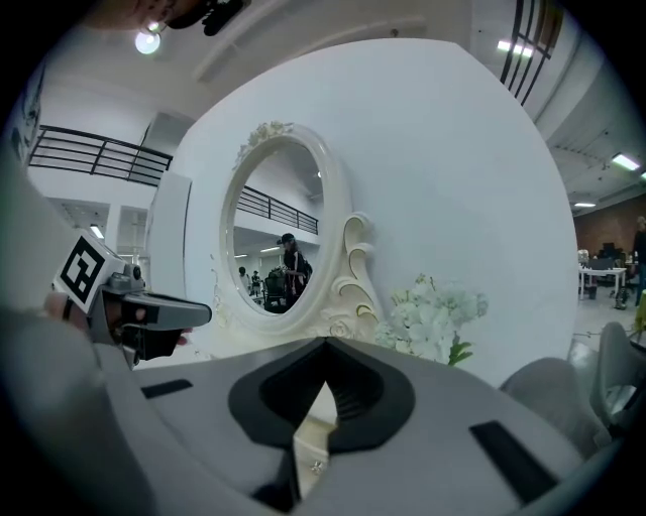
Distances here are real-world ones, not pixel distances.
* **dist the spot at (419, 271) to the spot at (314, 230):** 9.7 in
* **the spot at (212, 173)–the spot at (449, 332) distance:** 43.2 in
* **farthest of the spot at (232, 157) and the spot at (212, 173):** the spot at (212, 173)
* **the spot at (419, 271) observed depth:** 10.4 in
